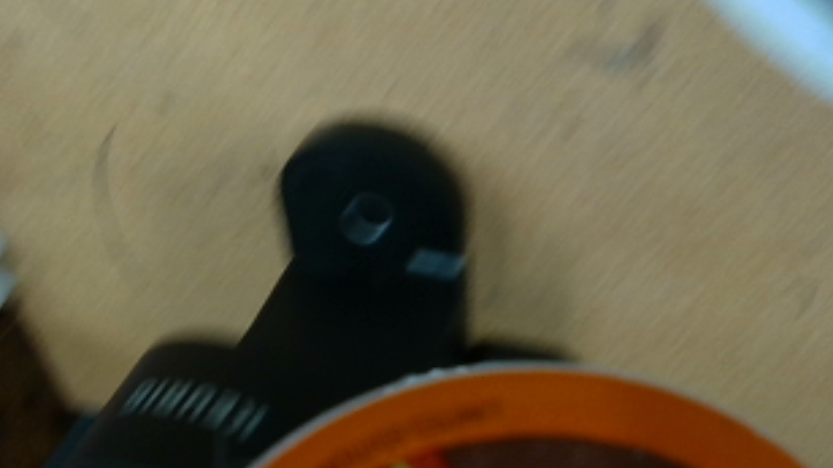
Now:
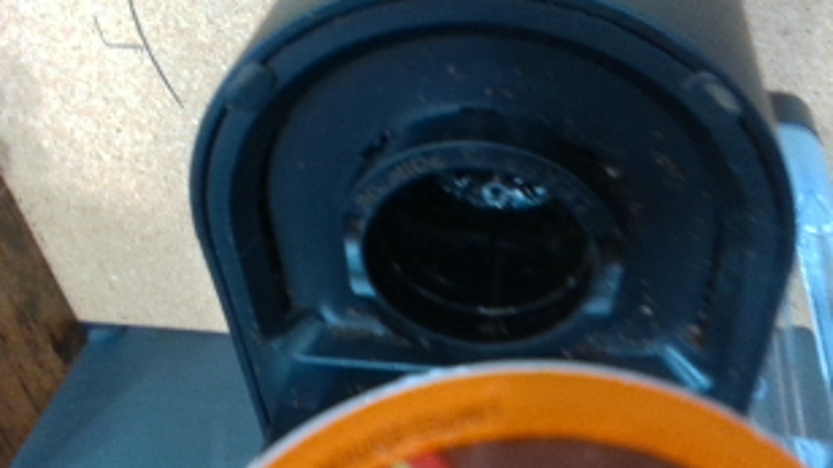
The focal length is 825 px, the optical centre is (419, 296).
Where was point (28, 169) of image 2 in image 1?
[37, 308]
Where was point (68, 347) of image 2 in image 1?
[62, 425]
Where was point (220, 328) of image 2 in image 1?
hidden
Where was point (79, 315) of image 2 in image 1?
[70, 404]
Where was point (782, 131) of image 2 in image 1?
hidden
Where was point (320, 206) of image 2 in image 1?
out of view
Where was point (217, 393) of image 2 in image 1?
out of view
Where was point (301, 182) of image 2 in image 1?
out of view
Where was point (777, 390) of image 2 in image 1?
out of view
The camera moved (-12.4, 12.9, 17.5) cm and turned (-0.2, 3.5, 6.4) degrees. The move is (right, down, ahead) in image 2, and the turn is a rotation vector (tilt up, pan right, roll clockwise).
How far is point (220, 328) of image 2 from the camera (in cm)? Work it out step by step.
Same point in image 1: hidden, so can't triangulate
Estimated depth ≈ 62.8 cm
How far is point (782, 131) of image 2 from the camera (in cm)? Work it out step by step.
Same point in image 1: hidden, so can't triangulate
Estimated depth ≈ 40.4 cm
